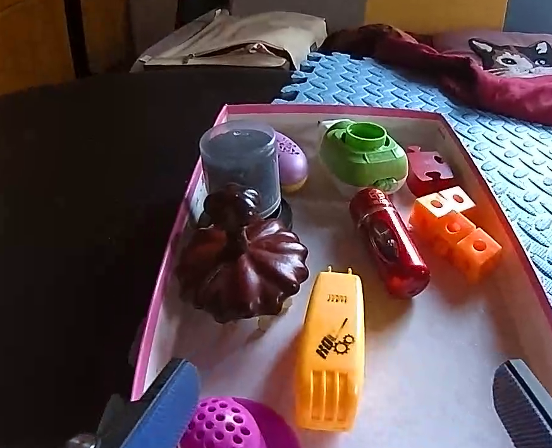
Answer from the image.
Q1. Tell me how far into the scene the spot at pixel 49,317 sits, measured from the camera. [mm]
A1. approximately 217 mm

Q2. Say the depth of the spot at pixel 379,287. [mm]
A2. approximately 203 mm

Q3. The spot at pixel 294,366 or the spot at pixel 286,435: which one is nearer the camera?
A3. the spot at pixel 286,435

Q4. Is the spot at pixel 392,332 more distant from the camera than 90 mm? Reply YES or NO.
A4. YES

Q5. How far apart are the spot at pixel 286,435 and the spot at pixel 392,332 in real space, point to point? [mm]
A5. approximately 74 mm

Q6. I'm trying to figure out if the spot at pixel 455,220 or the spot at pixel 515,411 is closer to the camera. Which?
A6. the spot at pixel 515,411

